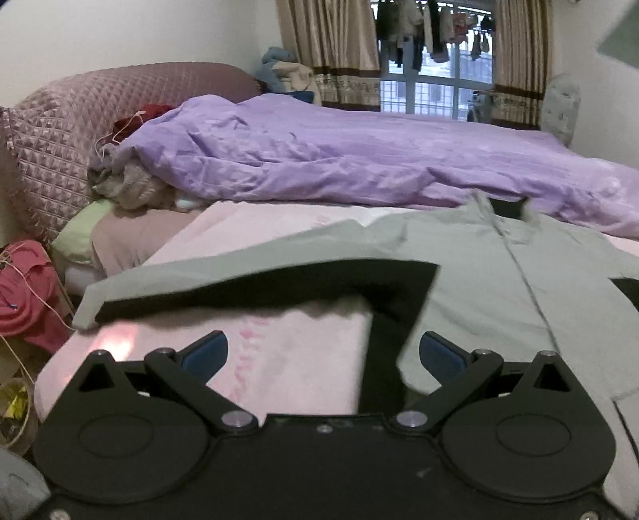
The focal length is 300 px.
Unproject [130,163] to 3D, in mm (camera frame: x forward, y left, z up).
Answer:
(691, 569, 280)

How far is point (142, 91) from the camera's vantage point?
1.01m

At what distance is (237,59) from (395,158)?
2126 millimetres

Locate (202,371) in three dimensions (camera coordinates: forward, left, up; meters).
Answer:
(0.107, 0.050, -0.045)

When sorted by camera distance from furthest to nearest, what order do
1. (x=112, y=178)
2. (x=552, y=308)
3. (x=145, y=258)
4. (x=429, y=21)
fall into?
(x=429, y=21)
(x=112, y=178)
(x=145, y=258)
(x=552, y=308)

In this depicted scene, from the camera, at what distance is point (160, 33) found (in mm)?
1243

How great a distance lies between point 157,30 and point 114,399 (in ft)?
6.96

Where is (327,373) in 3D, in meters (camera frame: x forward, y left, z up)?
(0.289, 0.001, -0.114)

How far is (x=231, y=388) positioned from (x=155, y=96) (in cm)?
139.1

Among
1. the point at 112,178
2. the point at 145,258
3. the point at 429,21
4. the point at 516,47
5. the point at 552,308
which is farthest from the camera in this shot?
the point at 429,21

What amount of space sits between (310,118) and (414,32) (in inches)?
78.67

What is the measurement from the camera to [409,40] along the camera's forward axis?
8.040 feet

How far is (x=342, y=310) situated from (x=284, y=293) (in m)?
0.07

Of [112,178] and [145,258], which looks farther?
[112,178]

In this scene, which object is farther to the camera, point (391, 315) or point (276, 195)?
point (276, 195)

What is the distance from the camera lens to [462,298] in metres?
0.34

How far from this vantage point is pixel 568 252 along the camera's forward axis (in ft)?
1.46

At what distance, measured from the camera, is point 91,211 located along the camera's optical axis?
757mm

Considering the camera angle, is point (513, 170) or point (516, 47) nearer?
point (513, 170)

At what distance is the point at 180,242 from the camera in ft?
1.79

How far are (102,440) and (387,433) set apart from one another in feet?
0.20

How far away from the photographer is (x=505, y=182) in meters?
0.62

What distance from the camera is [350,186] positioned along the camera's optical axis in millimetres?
642
